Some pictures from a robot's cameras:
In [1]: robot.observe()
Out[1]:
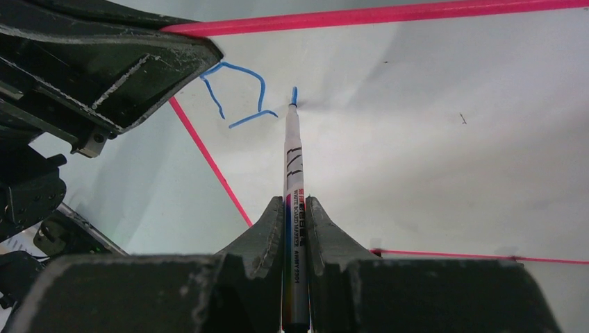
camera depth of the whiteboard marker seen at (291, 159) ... 0.162 m
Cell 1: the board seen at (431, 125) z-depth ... 0.192 m
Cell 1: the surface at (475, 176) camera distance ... 0.231 m
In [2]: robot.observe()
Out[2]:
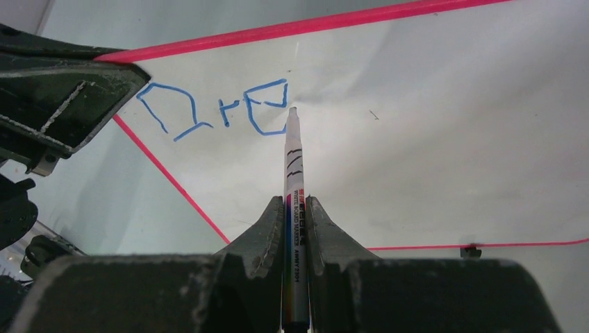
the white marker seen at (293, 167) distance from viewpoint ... 0.156 m
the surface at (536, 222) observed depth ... 0.315 m
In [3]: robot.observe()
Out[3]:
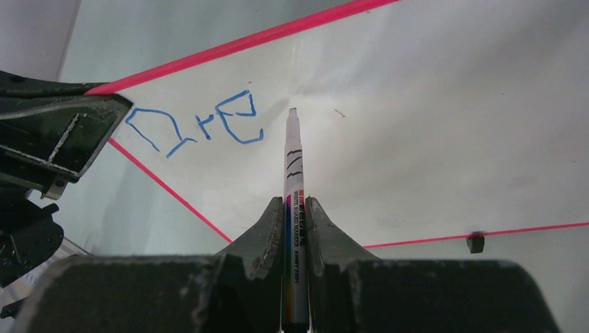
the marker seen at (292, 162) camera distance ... 0.160 m
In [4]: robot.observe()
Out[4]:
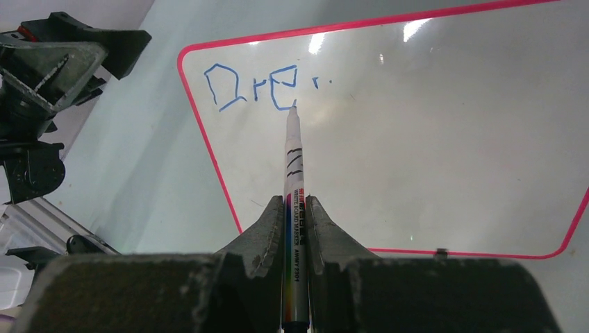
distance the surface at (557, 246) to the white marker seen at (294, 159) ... 0.380 m
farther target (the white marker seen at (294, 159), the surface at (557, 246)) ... the surface at (557, 246)
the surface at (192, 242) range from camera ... 0.519 m
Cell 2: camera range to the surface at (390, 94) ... 0.192 m
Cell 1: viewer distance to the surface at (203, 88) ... 0.187 m
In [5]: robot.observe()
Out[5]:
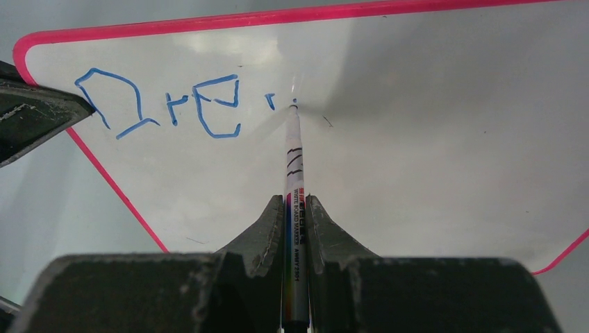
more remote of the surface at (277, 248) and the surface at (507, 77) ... the surface at (507, 77)
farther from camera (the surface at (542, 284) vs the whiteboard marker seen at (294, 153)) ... the surface at (542, 284)
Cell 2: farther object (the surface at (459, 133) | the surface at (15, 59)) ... the surface at (459, 133)
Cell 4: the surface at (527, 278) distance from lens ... 0.032 m
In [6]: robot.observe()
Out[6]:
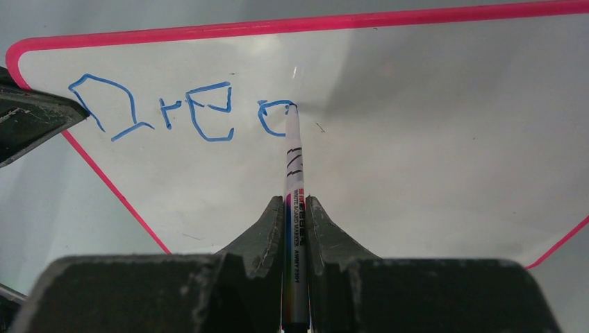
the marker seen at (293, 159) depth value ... 0.156 m
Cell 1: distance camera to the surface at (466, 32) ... 0.140 m
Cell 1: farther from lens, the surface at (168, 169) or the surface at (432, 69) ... the surface at (168, 169)
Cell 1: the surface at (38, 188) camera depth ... 0.243 m
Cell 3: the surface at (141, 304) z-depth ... 0.030 m
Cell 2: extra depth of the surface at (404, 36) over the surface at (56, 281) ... 0.129 m
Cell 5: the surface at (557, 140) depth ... 0.198 m
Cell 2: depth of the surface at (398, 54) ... 0.169 m
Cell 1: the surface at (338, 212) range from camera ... 0.297 m
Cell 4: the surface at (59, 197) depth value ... 0.620 m
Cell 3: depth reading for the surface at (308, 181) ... 0.281 m
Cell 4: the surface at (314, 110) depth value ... 0.314 m
